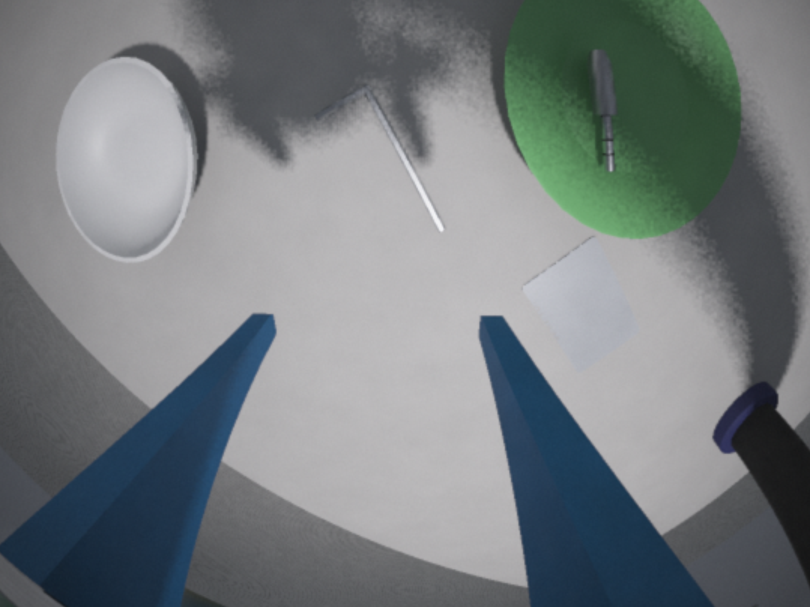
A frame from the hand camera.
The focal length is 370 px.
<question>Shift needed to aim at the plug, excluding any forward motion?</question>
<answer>right 0.104 m, up 0.072 m</answer>
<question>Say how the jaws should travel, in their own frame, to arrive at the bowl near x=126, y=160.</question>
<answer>left 0.166 m, up 0.050 m, forward 0.099 m</answer>
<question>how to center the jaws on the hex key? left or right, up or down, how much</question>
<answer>right 0.001 m, up 0.046 m</answer>
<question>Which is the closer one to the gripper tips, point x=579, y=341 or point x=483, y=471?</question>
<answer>point x=579, y=341</answer>
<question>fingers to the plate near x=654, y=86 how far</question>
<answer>0.195 m</answer>
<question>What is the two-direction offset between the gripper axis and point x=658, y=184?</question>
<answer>right 0.152 m, up 0.033 m</answer>
